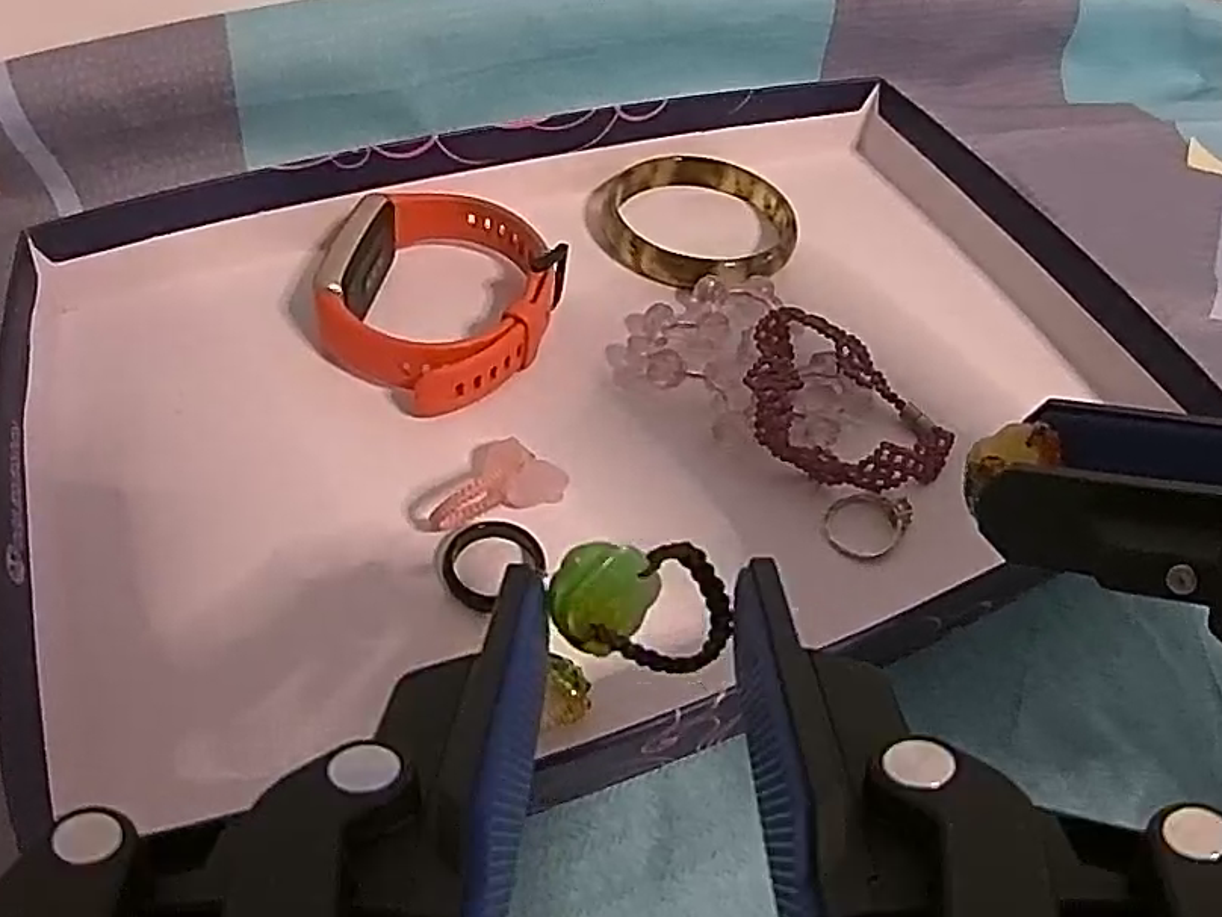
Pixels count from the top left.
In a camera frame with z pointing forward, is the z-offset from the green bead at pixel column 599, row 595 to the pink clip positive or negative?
Positive.
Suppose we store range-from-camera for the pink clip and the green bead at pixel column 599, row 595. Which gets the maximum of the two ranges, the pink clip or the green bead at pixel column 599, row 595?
The pink clip.
